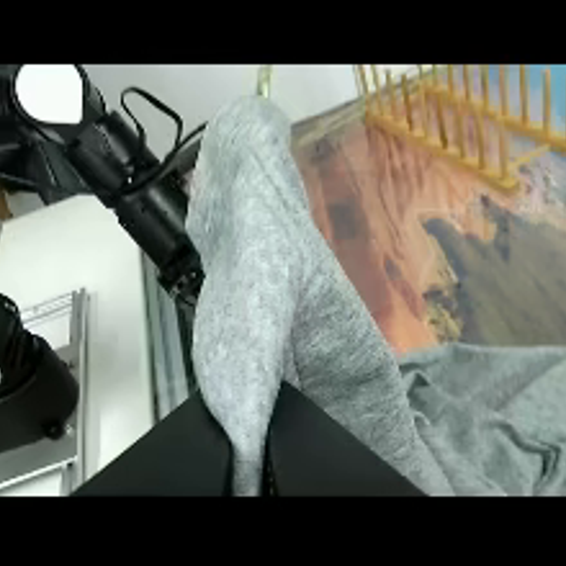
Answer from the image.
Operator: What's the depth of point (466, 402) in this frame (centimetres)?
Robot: 56.2 cm.
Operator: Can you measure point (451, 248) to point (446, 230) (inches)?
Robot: Looks like 1.6 in.
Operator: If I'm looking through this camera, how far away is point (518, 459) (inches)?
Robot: It's roughly 18.3 in from the lens.
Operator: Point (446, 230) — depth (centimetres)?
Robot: Depth: 87.9 cm.
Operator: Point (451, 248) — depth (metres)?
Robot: About 0.848 m.
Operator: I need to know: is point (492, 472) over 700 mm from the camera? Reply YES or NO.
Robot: NO
